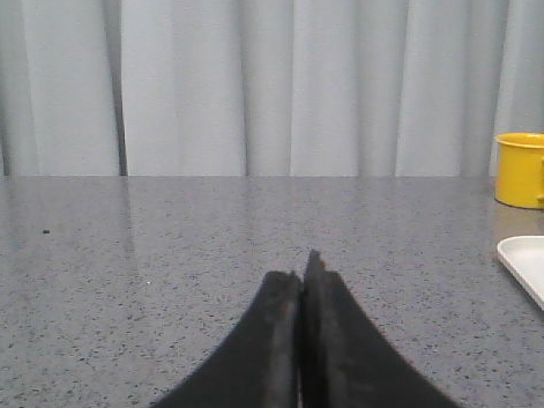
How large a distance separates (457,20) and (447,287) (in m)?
0.395

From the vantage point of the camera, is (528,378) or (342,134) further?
(342,134)

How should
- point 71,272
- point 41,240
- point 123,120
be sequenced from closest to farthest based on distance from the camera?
point 71,272
point 41,240
point 123,120

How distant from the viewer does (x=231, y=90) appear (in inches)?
27.31

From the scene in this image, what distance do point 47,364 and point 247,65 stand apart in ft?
1.517

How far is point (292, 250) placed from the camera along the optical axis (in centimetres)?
48.2

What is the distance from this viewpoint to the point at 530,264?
1.420 feet

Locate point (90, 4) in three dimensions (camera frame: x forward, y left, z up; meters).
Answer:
(0.667, 0.210, 0.232)

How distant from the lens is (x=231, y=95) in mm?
695

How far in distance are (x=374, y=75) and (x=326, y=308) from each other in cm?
63.4

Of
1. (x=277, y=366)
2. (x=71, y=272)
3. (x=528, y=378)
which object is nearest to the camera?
(x=277, y=366)

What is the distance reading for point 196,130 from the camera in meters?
0.711

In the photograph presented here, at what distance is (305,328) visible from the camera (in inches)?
4.29

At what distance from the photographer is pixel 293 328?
0.097 m

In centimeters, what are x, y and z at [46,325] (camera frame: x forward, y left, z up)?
(36.7, 14.0, -7.5)

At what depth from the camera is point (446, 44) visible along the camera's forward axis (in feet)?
2.207

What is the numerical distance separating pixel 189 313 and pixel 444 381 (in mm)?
165

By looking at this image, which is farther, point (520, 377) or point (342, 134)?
point (342, 134)

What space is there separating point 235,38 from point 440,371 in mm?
489

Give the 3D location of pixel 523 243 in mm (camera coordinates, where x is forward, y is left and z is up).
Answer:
(455, -206, -32)

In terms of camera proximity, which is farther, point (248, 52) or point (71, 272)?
point (248, 52)

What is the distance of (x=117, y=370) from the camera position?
1.038ft

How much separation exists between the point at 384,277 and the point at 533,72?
409 millimetres
